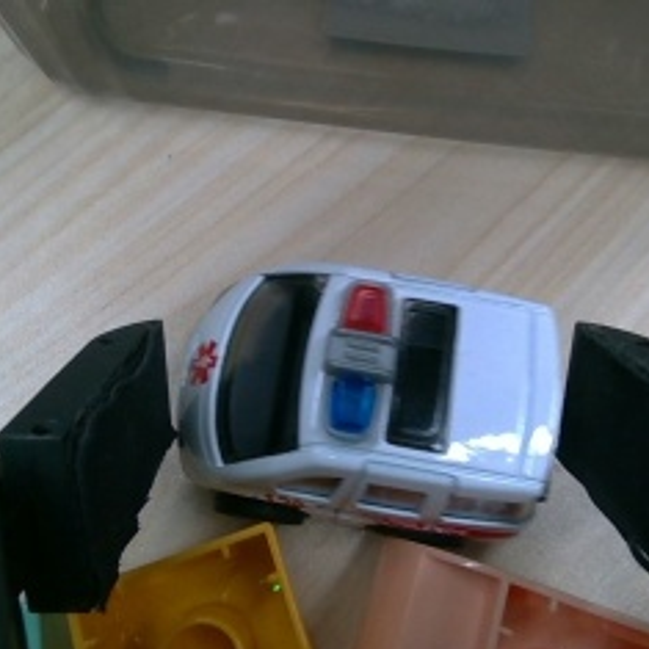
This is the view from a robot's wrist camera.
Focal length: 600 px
[request] Using only one horizontal arrow key, which one, left or right, walks a crosshair from the pale orange block at pixel column 476, row 614 onto the yellow block at pixel column 200, row 614?
[reply] left
[request] If a push sent the yellow block at pixel column 200, row 614 sliding toward the pale orange block at pixel column 476, row 614, which direction would it head from the camera's viewpoint, right or left?
[reply] right
